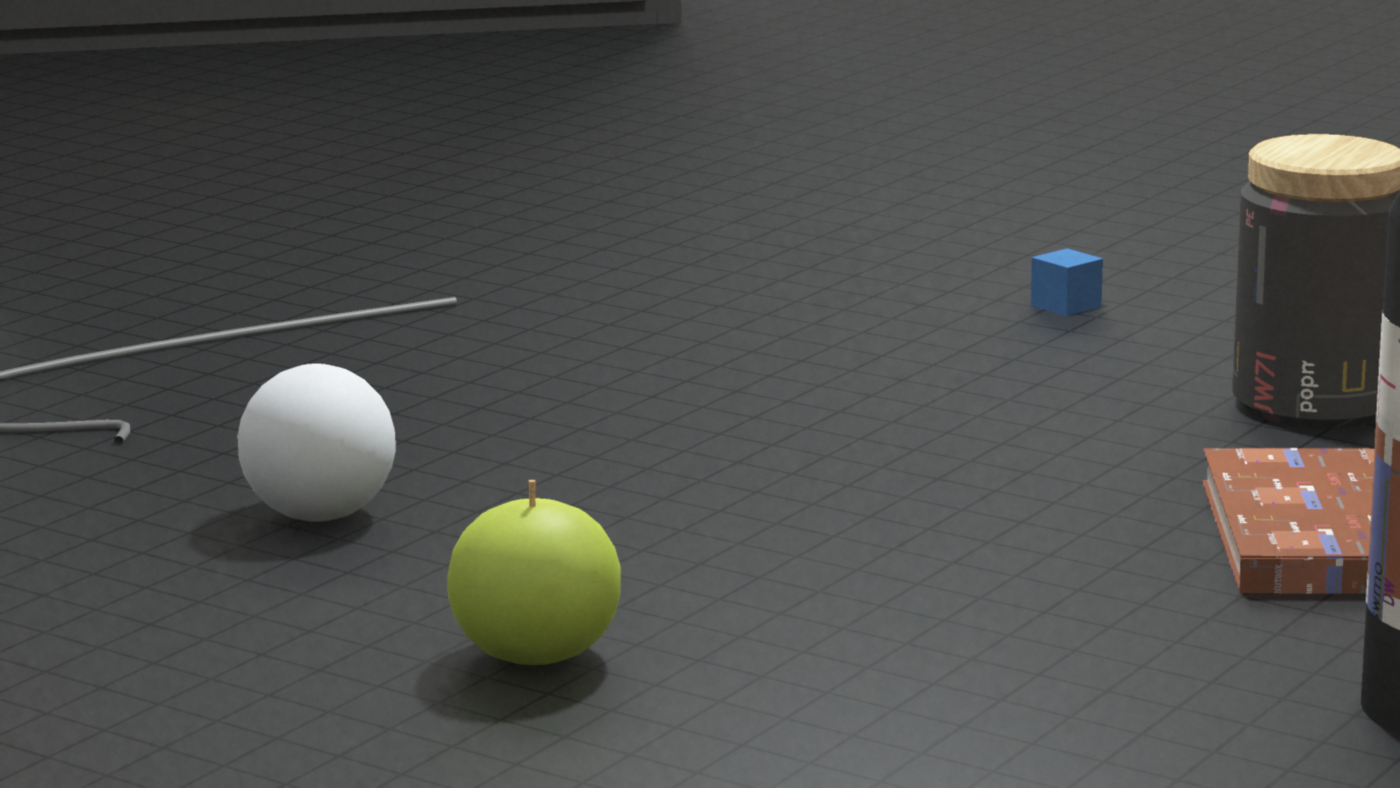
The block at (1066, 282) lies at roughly 1.72 meters from the camera.
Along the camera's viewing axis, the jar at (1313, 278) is 1.53 meters out.
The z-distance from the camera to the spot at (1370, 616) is 1.23 meters.
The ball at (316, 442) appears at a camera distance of 1.40 meters.
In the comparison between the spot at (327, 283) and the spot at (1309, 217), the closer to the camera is the spot at (1309, 217).
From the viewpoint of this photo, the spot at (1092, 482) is 1.48 meters away.
